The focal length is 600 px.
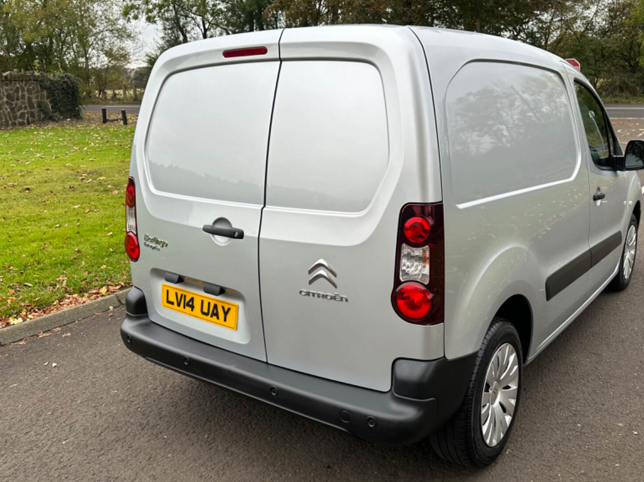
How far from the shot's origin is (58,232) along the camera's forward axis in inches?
283

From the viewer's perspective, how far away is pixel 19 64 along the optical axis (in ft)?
134

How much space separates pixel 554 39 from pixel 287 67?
36.5m

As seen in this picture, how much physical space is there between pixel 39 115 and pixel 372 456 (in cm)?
2419

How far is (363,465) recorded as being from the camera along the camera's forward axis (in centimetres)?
290

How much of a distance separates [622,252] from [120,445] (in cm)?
397

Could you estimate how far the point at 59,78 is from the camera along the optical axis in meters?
24.1

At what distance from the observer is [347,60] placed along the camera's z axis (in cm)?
242

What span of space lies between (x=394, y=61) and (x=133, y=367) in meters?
2.74

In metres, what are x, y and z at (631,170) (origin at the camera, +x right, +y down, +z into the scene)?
(2.20, -0.51, 4.24)

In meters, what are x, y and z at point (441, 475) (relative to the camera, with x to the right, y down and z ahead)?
(0.56, 1.09, 2.79)

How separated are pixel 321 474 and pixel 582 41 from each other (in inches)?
1464

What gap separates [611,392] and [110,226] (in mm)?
6017

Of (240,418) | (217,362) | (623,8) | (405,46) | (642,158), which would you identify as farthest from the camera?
(623,8)

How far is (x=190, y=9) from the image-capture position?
4356cm

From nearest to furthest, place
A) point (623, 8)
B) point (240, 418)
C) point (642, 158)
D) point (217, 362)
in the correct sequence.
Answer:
point (217, 362), point (240, 418), point (642, 158), point (623, 8)

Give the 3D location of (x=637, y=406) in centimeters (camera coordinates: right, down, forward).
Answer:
(174, 92, 331)

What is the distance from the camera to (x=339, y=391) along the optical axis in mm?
2476

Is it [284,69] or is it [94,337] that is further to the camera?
[94,337]

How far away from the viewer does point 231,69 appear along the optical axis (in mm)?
2781

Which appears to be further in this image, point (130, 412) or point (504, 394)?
point (130, 412)

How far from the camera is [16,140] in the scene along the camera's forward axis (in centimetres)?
1754
